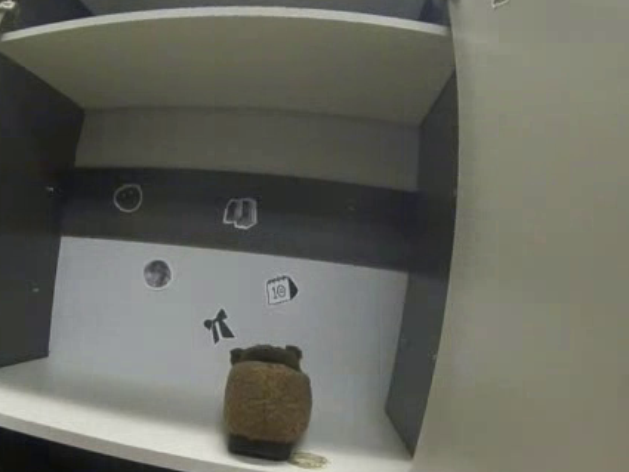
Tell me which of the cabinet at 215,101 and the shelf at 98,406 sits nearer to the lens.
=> The shelf is closest.
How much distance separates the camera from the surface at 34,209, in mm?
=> 547 mm or so.
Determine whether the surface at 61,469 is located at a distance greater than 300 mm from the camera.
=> Yes.
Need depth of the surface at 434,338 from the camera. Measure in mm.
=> About 447 mm.
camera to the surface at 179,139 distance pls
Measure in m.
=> That's 0.657 m.
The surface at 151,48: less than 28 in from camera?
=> Yes.
